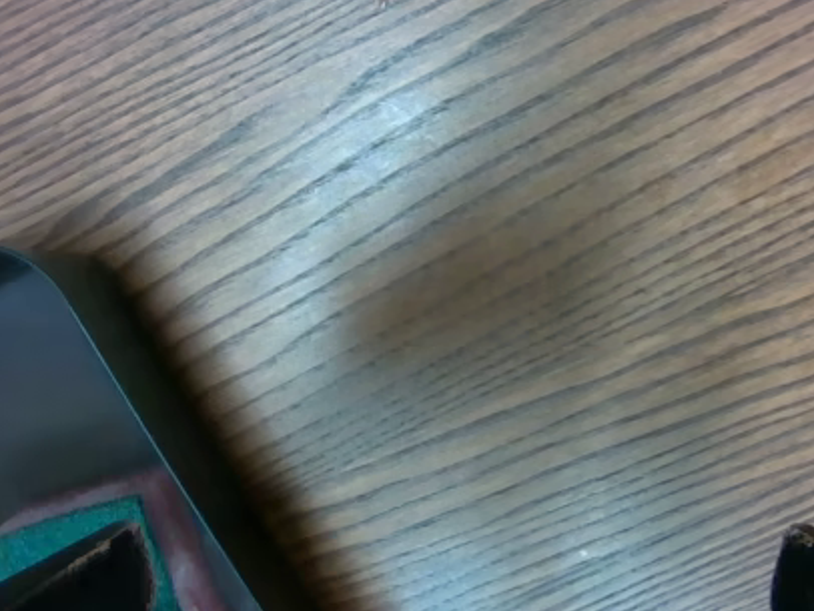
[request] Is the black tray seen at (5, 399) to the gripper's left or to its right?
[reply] left
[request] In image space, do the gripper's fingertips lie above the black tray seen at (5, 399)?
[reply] no
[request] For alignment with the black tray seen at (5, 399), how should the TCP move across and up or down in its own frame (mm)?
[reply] 154 mm left, then 44 mm down
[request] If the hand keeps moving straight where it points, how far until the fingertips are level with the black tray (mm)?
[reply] roughly 114 mm
